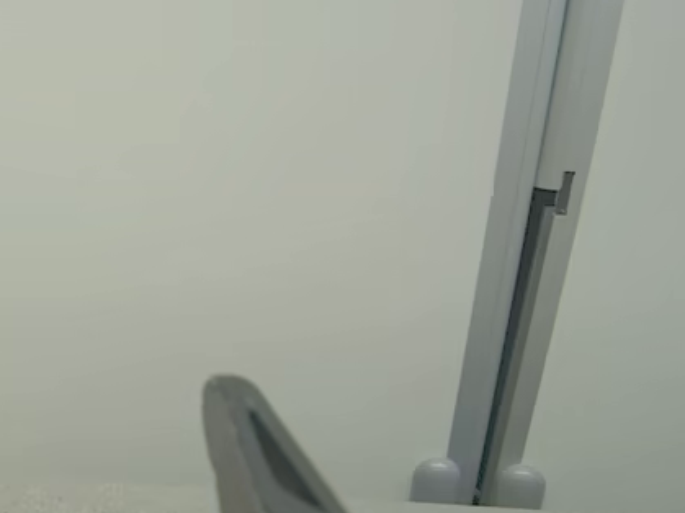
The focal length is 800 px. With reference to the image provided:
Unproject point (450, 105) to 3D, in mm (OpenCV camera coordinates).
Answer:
(78, -117, 704)

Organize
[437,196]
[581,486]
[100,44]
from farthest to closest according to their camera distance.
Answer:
[581,486] > [437,196] > [100,44]

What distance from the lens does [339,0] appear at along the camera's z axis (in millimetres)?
672

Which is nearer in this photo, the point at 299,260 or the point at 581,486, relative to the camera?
the point at 299,260

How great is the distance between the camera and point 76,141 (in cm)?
67.4

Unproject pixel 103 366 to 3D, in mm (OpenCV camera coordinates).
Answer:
(-217, 102, 731)

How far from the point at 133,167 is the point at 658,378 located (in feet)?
1.577

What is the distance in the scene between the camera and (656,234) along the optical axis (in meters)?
0.749

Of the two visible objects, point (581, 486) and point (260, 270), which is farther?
point (581, 486)

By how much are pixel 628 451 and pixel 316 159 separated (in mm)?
383

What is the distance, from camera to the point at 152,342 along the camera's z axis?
729 millimetres

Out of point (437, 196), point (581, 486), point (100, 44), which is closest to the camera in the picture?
point (100, 44)

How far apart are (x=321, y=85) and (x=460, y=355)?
0.264m

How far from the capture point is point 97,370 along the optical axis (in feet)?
2.398

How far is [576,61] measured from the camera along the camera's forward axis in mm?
711

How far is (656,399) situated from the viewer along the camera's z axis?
79.0 centimetres

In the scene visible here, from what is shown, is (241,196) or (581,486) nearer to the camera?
(241,196)

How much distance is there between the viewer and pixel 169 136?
26.87 inches

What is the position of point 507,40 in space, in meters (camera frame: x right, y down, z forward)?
(0.117, -0.163, 0.697)

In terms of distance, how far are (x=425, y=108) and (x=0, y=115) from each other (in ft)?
1.149

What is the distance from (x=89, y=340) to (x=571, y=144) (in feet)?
1.410

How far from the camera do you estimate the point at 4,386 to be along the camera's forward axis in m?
0.726

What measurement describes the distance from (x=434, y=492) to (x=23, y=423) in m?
0.395
